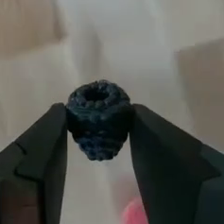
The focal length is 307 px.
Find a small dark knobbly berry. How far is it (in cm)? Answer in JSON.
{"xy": [98, 119], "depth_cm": 9.6}
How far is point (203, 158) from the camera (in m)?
0.07
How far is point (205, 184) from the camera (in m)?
0.06
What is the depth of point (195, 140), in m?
0.08
